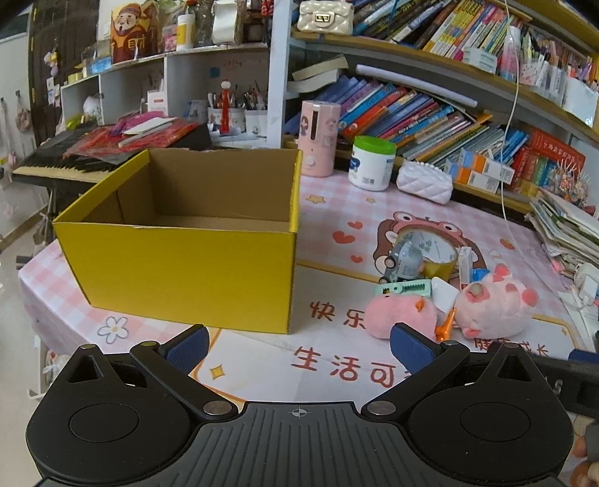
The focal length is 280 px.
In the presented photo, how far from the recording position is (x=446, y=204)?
0.565 meters

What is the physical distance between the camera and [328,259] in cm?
37.0

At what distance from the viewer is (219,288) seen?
232mm

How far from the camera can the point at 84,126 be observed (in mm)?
869

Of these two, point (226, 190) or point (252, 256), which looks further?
point (226, 190)

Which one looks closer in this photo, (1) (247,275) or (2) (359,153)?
(1) (247,275)

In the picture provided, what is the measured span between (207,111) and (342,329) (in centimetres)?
90.7

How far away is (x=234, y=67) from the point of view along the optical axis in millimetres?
833

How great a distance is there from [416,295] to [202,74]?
102.9cm

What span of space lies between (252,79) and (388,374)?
3.250 feet

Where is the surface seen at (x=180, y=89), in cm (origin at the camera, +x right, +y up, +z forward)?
(-40.8, 57.3, 75.8)

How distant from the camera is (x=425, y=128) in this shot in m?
0.600

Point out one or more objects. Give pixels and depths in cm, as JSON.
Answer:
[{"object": "empty yellow cardboard box", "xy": [180, 270], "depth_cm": 22.1}, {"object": "keyboard", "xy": [75, 157], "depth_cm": 57.2}]

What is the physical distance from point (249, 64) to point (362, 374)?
1013mm

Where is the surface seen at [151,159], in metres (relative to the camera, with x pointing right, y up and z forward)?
(-0.228, 0.150, 0.362)

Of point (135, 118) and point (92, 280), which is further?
point (135, 118)

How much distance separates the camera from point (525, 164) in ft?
1.869

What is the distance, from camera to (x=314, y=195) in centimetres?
52.2
